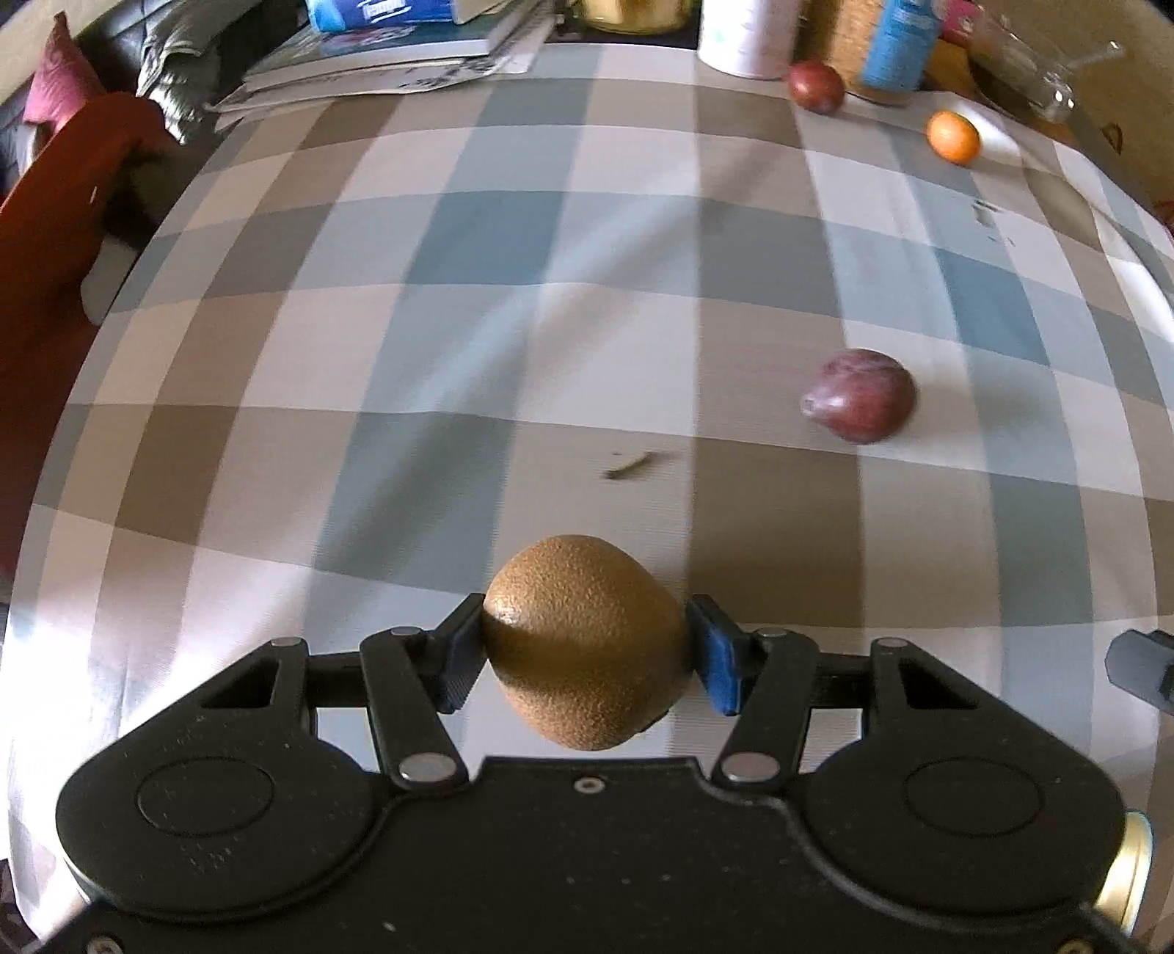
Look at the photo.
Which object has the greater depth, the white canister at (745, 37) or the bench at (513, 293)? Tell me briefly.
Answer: The white canister is farther.
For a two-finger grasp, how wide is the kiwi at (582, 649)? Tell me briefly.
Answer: Around 0.055 m across.
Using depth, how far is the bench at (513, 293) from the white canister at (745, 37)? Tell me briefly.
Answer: It comes to 0.251 m.
